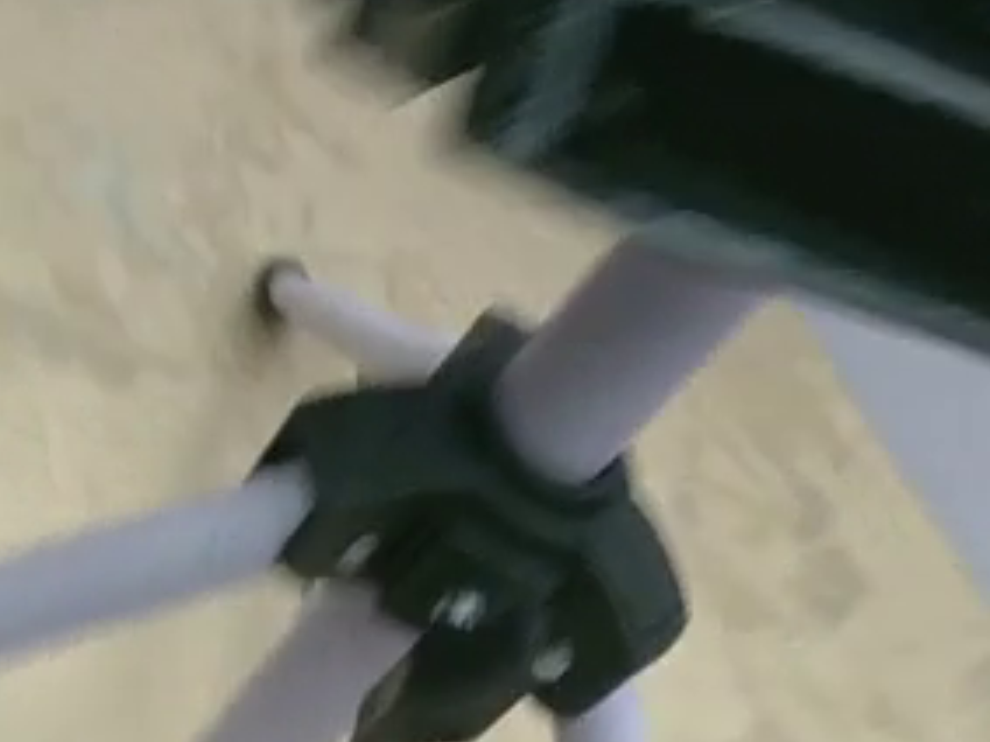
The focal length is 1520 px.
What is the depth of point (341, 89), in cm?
63.1
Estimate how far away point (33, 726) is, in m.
0.39
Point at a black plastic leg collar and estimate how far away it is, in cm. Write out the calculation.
Position in the image: (508, 561)
Endpoints: (409, 387), (525, 698)
Span in the image = √((525 − 409)² + (698 − 387)²) = 332 px
True span ≈ 4.7 cm
Depth = focal length × true span ÷ span in the image = 1520 × 4.7 ÷ 332 = 21.5 cm
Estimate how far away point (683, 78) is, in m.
0.15
